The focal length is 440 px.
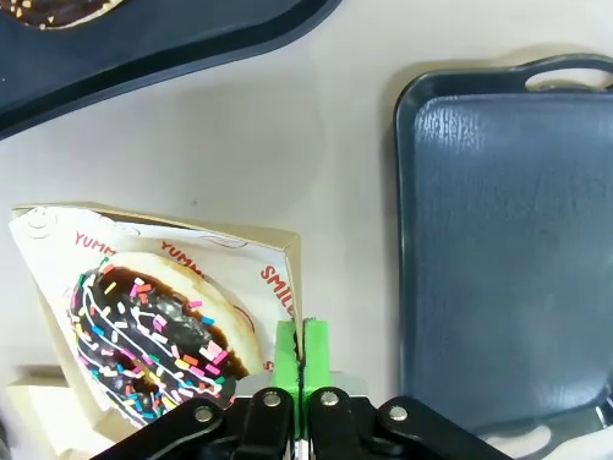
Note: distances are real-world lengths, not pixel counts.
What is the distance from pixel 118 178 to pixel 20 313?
19.2 centimetres

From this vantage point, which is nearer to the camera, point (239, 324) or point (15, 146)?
point (239, 324)

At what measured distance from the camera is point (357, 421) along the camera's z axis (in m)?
0.099

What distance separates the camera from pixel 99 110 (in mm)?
290

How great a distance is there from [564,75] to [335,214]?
204 millimetres

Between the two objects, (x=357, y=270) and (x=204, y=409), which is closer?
(x=204, y=409)

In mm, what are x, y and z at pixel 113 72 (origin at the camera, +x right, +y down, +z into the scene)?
(-135, -110, 278)

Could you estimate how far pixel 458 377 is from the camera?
1.259ft

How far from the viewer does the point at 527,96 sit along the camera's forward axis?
0.286 metres

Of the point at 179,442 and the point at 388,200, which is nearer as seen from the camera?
the point at 179,442

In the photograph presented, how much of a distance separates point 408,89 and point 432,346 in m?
0.221

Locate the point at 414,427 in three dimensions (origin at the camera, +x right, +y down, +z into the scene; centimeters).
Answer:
(2.4, 4.4, 9.1)

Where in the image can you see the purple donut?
(114, 334)

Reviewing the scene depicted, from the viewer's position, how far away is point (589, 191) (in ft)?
1.029

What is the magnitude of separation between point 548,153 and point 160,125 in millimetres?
288

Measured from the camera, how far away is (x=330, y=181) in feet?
1.019

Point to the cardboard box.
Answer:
(282, 261)

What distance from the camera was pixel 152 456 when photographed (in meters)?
0.082

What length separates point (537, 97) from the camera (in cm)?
28.6
